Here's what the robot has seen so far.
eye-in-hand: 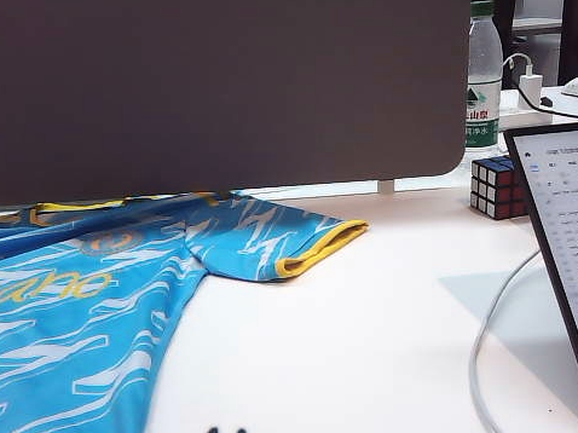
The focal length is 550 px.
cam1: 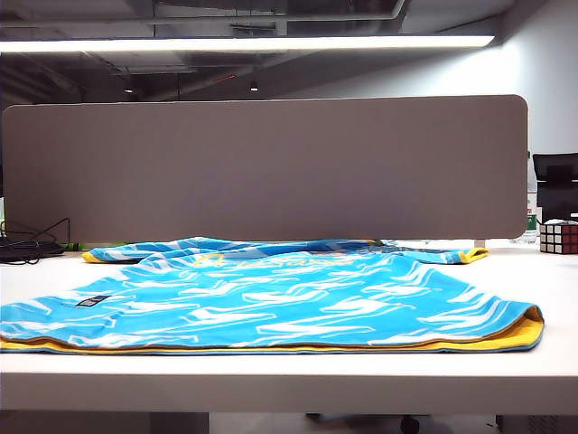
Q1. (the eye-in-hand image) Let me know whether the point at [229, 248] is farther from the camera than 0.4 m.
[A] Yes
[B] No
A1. A

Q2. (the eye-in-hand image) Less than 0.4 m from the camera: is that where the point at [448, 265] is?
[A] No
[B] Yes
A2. A

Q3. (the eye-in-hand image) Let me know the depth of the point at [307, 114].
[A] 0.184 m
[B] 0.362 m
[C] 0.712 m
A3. C

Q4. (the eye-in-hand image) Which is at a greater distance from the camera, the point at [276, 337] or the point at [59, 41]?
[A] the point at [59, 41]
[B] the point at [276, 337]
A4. A

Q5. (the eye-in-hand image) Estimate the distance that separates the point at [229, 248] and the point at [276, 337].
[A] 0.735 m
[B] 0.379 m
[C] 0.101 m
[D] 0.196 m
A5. D

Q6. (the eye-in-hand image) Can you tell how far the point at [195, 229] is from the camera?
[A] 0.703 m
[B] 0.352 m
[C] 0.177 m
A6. A

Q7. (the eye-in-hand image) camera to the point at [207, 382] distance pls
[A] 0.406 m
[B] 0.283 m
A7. A

